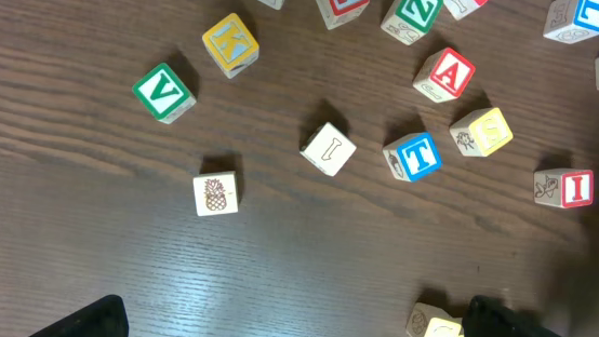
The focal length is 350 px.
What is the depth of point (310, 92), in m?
0.291
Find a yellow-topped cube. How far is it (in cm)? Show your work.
Position in the image: (230, 43)
Endpoints: (214, 58), (249, 32)
Size in pixels = √((249 − 214)² + (58 − 32)²) = 44 px
True size ≈ 3.1 cm
Depth = focal length × true size ÷ size in pixels = 350 × 3.1 ÷ 44 = 24.7 cm
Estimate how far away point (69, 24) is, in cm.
26.4
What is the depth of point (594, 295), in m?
0.347
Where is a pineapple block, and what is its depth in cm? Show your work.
Position in the image: (216, 184)
Endpoints: (194, 196), (236, 192)
Size in pixels = √((236 − 194)² + (196 − 192)²) = 42 px
True size ≈ 3.1 cm
Depth = focal length × true size ÷ size in pixels = 350 × 3.1 ÷ 42 = 25.8 cm
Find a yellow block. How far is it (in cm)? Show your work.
Position in the image: (492, 134)
Endpoints: (482, 117), (499, 148)
Size in pixels = √((499 − 482)² + (148 − 117)²) = 35 px
True size ≈ 3.0 cm
Depth = focal length × true size ÷ size in pixels = 350 × 3.0 ÷ 35 = 30.0 cm
